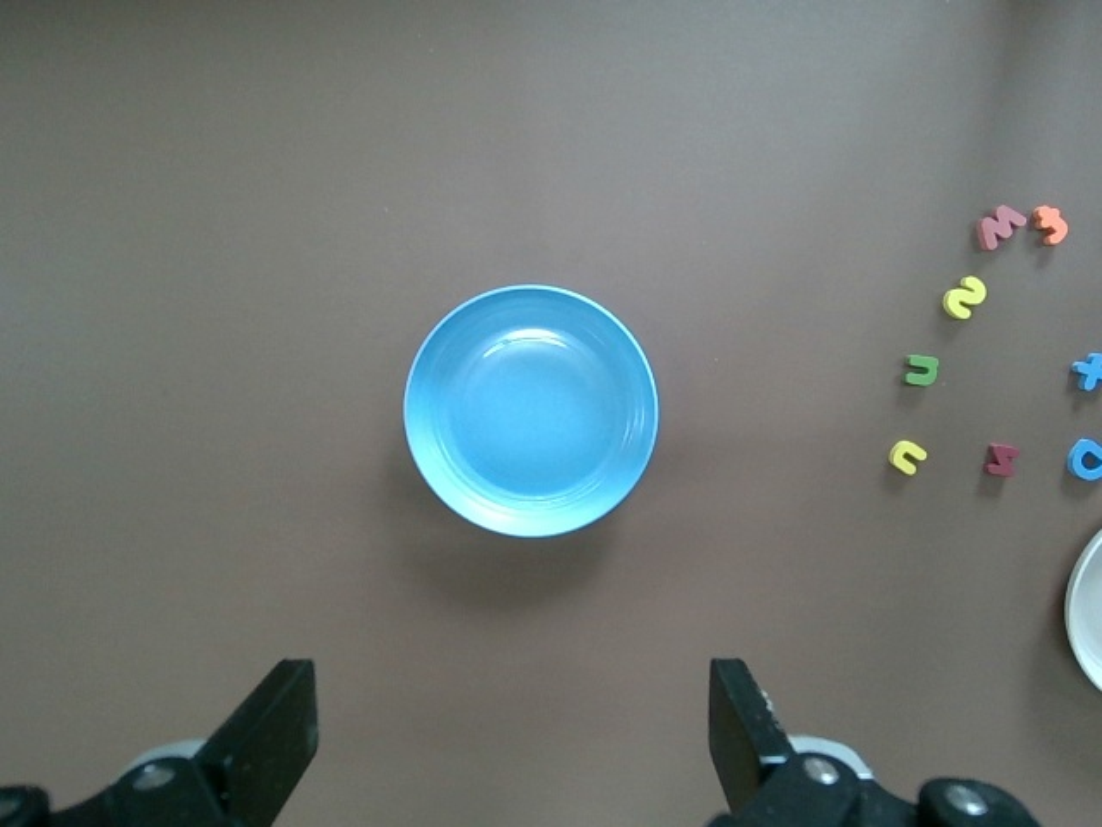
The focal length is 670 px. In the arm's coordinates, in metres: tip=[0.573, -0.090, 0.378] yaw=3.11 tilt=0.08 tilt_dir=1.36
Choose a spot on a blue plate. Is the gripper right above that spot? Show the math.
Blue plate: at (531, 412)
Where the gripper would land: (550, 421)
Offset right in the picture ≈ -0.015 m
Offset up in the picture ≈ 0.008 m
Picture right, in the arm's axes = (cos(yaw), sin(yaw)) = (cos(3.11), sin(3.11)) = (-1.000, 0.032)
Picture up, in the arm's axes = (-sin(yaw), cos(yaw)) = (-0.032, -1.000)
Move = offset right × picture right + offset up × picture up = -0.015 × (-1.000, 0.032) + 0.008 × (-0.032, -1.000) = (0.015, -0.008) m
Goal = tip + move = (0.573, -0.090) + (0.015, -0.008) = (0.588, -0.098) m
Distance to move = √(0.015² + (-0.008)²) = 0.017 m
Lined up (within 0.02 m)? 0.017 < 0.02, so yes
